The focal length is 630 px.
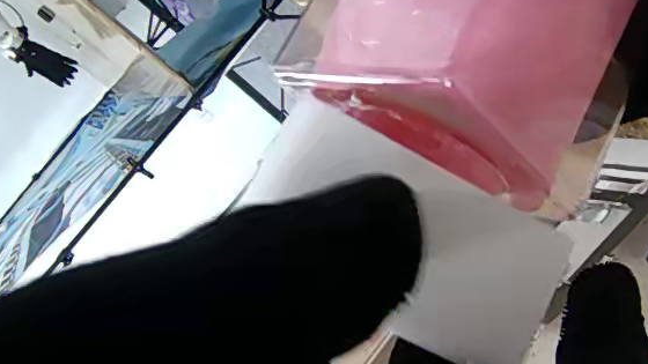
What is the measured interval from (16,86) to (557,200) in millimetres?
3462

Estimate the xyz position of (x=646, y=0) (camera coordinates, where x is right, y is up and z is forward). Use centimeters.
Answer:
(7.4, 4.2, 13.8)

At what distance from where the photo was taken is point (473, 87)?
0.11 metres

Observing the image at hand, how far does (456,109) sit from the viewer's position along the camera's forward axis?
0.11 m

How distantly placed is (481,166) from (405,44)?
2.8 centimetres

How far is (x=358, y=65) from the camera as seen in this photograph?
124 millimetres

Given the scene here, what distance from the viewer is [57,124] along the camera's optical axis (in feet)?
10.96

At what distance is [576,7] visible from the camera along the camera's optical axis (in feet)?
0.40

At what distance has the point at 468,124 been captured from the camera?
116 mm

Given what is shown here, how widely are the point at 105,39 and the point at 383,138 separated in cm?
231.7

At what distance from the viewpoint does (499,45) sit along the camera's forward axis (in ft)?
0.37

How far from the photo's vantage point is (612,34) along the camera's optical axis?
131mm

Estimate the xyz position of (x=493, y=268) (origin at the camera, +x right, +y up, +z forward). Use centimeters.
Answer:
(3.3, -1.7, 12.0)

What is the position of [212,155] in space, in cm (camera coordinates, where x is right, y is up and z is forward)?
(-41.6, 10.1, 252.9)

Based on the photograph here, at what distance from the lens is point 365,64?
12.3 cm

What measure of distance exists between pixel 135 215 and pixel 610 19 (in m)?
2.42
